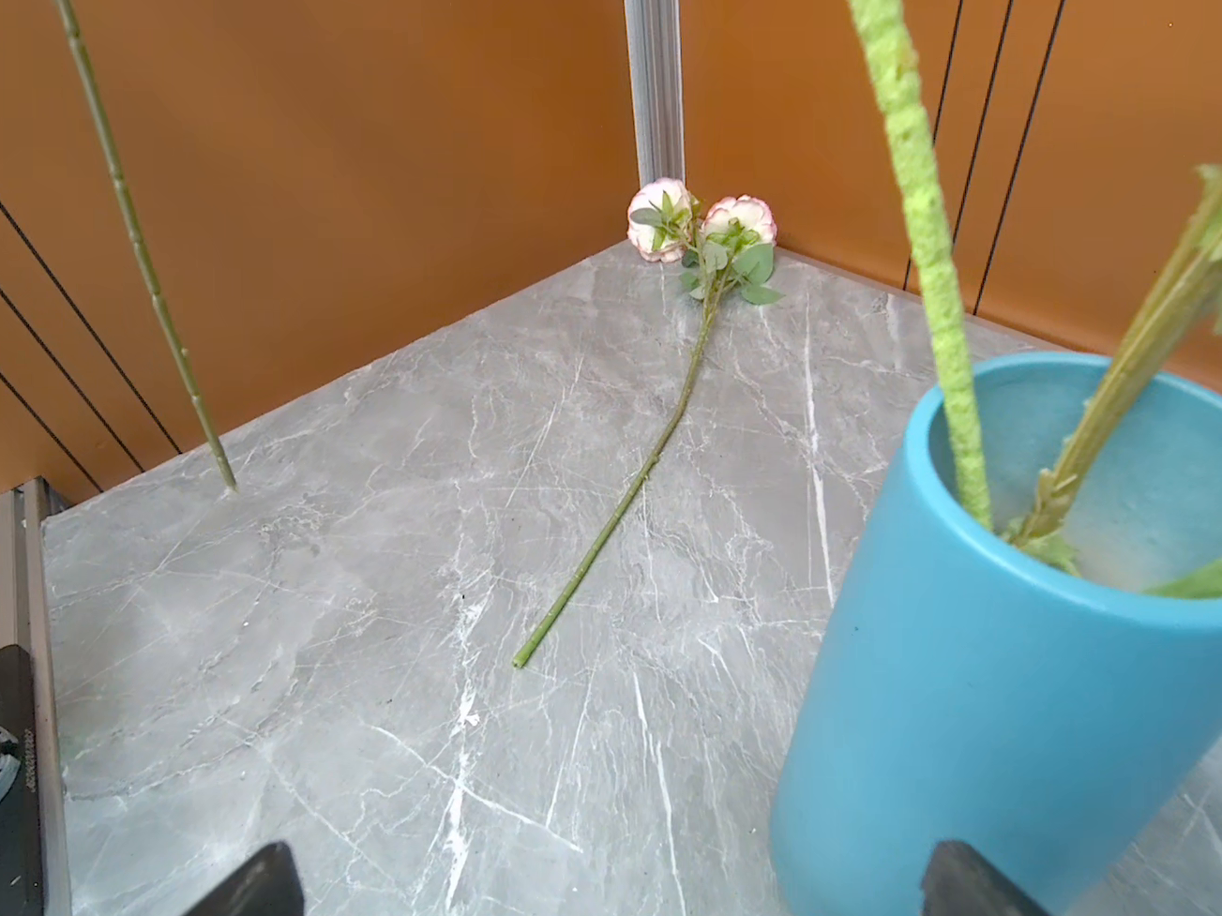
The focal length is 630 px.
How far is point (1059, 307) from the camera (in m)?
0.527
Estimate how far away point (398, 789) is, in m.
0.325
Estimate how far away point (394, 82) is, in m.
0.589
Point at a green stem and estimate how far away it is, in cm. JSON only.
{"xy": [924, 204], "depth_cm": 11.7}
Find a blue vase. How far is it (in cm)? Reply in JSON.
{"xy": [1018, 704], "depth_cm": 11.9}
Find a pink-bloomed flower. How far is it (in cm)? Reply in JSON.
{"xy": [748, 212], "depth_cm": 63.7}
